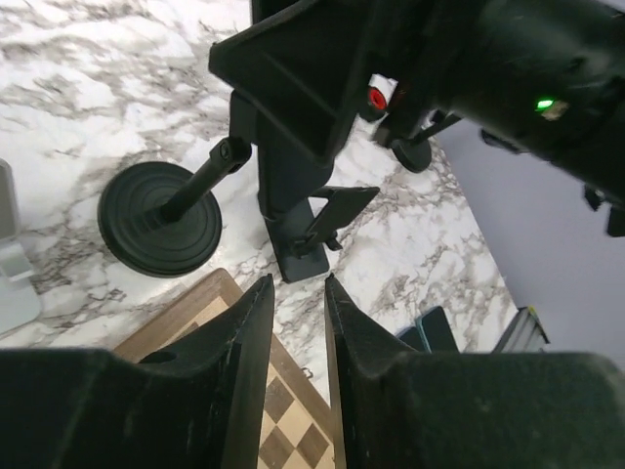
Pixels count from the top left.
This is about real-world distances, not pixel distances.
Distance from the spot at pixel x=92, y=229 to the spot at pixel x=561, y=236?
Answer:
The spot at pixel x=561, y=236 and the spot at pixel x=92, y=229 are 78.6 cm apart.
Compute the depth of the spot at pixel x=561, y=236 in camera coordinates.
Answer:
The spot at pixel x=561, y=236 appears at a camera distance of 73.7 cm.
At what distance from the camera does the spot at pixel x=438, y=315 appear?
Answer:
Relative to the camera, the spot at pixel x=438, y=315 sits at a depth of 59.3 cm.
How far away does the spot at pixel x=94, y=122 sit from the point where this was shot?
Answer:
From where the picture was taken, the spot at pixel x=94, y=122 is about 34.9 cm away.
